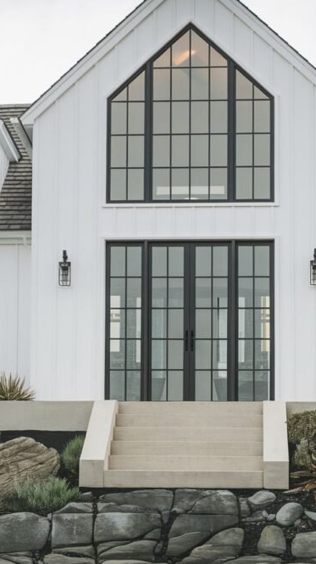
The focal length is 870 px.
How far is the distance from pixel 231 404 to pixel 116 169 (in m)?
5.07

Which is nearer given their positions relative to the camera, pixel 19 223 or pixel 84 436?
pixel 84 436

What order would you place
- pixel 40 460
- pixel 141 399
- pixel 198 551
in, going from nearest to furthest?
pixel 198 551 → pixel 40 460 → pixel 141 399

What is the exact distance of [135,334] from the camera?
52.5 ft

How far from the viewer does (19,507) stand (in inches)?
451

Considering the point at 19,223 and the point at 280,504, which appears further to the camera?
the point at 19,223

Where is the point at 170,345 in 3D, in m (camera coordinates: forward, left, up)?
(15.91, -0.23, -1.17)

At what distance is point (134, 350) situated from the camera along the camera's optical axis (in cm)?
1596

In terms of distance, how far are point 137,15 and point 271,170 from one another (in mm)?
3801

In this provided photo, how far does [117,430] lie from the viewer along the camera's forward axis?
45.1ft

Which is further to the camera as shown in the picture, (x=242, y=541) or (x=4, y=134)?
(x=4, y=134)

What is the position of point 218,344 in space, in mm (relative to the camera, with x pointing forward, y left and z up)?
(15870, -1102, -1148)

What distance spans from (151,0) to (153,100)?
5.87ft

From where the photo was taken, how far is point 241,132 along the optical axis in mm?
16318

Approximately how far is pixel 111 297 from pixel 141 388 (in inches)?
70.6

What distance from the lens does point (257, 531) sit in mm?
10711

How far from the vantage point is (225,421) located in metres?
14.0

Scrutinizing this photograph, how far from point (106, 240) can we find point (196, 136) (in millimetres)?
2586

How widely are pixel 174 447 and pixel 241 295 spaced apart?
3.85 m

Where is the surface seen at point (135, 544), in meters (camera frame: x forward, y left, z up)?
(10.46, 0.27, -3.20)

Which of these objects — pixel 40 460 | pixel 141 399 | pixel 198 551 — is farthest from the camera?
pixel 141 399

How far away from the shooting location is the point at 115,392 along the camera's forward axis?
15925 mm

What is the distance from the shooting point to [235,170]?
16238 mm
